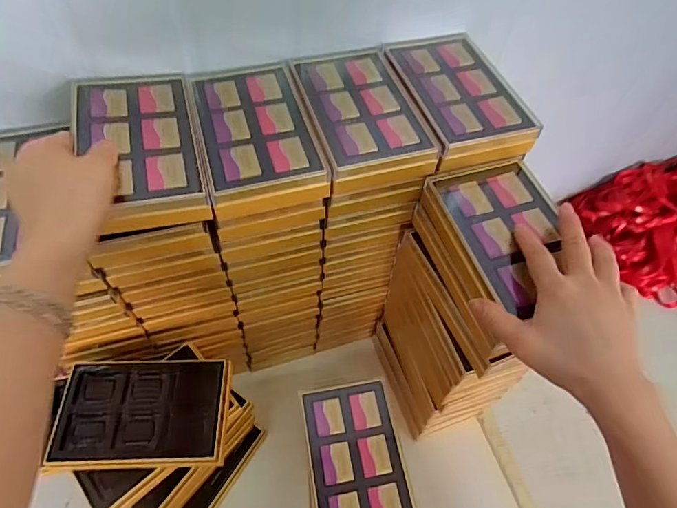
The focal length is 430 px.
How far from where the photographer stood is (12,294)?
26.0cm

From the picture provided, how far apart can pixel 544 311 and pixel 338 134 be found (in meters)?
0.235

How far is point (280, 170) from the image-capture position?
1.252 feet

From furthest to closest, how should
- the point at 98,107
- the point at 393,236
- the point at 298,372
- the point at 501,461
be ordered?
the point at 298,372, the point at 501,461, the point at 393,236, the point at 98,107

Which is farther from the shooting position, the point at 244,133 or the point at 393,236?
the point at 393,236

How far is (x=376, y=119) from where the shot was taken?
42.4 cm

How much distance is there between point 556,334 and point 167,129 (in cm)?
37.0

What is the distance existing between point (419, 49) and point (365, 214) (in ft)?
0.661

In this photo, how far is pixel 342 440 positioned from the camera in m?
0.484

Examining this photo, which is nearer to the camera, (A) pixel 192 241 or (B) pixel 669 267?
(A) pixel 192 241

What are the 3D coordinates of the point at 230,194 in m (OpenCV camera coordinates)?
(-0.092, -0.051, 0.369)

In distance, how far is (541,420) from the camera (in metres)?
0.656

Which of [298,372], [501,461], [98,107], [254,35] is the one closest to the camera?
[98,107]

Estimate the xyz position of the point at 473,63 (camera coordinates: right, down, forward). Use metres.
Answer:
(0.149, -0.210, 0.479)

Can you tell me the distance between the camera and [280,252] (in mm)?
464

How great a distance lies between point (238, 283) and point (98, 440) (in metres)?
0.210

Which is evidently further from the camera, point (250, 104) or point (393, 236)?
point (393, 236)

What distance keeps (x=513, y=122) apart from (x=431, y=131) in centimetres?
8.6

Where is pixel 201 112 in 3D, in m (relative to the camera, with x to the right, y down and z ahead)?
(-0.132, -0.136, 0.418)

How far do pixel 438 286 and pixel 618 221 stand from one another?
59.2 centimetres

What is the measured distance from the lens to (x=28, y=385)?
0.258m

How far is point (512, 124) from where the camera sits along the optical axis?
42.8cm

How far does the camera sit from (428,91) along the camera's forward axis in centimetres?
44.7
